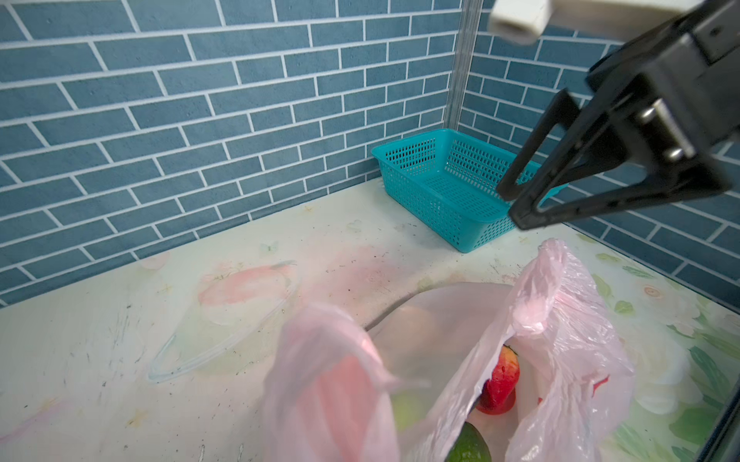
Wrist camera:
(1) What's the camera's distance to the point at 408,205? Don't use digits.
Solution: sixty-one centimetres
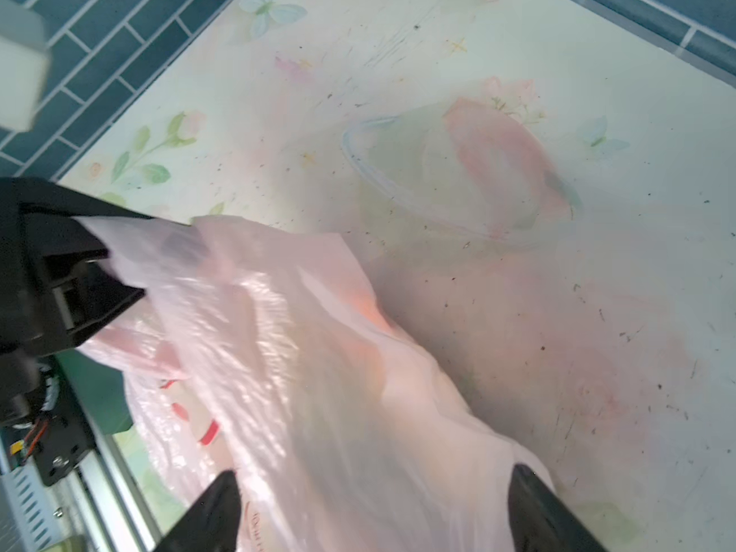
(2) What's the camera's distance to the point at 70,481? Don't use digits.
Solution: forty-four centimetres
